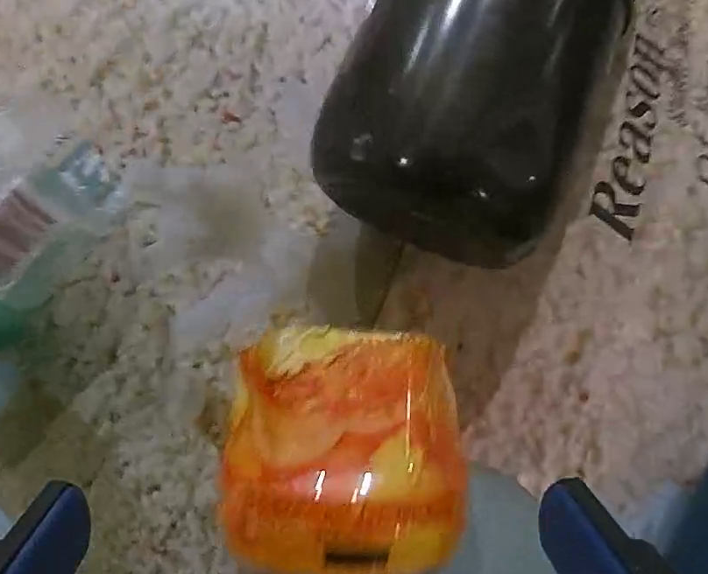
Operator: Roughly how much farther back than the orange cup located at x=343, y=455 is the point at x=661, y=165? Answer in a sentence.
Robot: That's about 6.3 centimeters.
Operator: I need to know which is nearer the camera, the point at x=442, y=485 or the point at x=640, y=448. Answer in a sentence.
Robot: It looks like the point at x=442, y=485 is nearer.
Operator: Is the gap between the camera and the point at x=105, y=54 smaller than 13 centimeters? Answer yes or no.
Robot: no
Operator: How far away does the point at x=322, y=342 sit from the point where this was shot? Tell me briefly.
Robot: About 11.3 centimeters from the camera.
Operator: How far back from the lens is the point at x=270, y=317? Answer in a sentence.
Robot: The depth is 16.0 centimeters.
Operator: Tell me how far into the scene the point at x=405, y=304 sits, measured from the camera. Answer in a sentence.
Robot: It's 16.0 centimeters away.
Operator: In the actual world, the point at x=405, y=304 is how far from the orange cup located at x=343, y=455? Tell me briefly.
Robot: About 6.8 centimeters apart.
